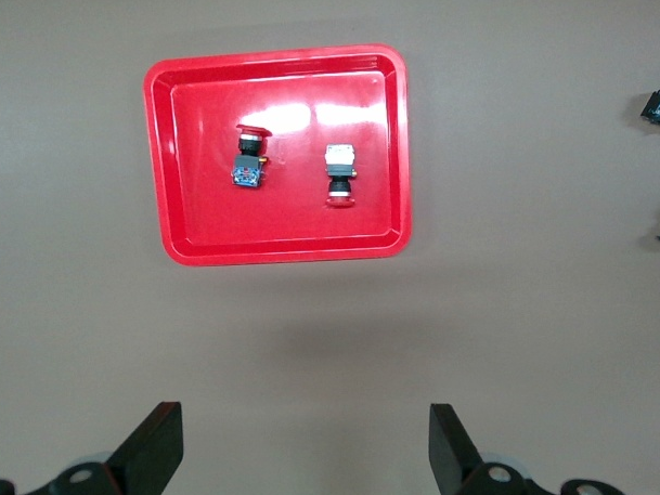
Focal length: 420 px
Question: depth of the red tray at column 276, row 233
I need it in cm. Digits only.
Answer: 58

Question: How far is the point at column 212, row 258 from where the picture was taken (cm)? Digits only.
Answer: 57

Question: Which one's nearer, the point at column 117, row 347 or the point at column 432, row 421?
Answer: point at column 432, row 421

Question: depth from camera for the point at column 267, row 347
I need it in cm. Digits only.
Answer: 61

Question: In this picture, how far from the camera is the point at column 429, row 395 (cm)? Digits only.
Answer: 60

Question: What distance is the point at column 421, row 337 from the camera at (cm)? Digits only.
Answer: 59

